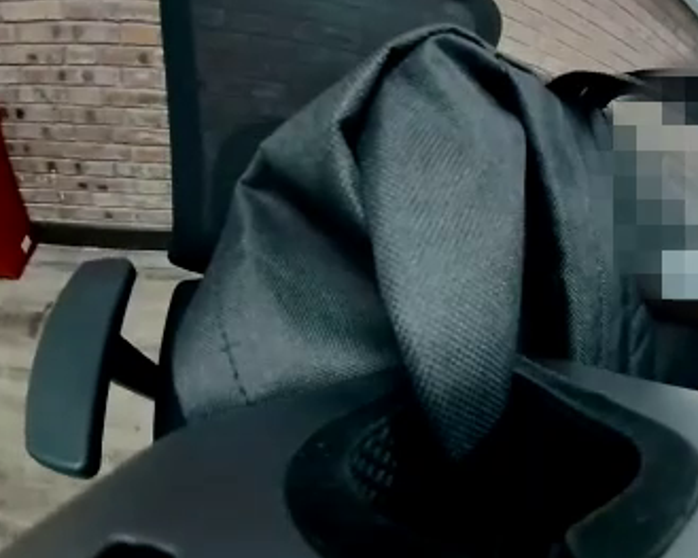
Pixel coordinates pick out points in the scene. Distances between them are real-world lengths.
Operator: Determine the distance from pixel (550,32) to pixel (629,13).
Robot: 0.381 m.
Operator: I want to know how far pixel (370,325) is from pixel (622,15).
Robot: 1.369 m.
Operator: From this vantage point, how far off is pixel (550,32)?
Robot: 0.673 m.
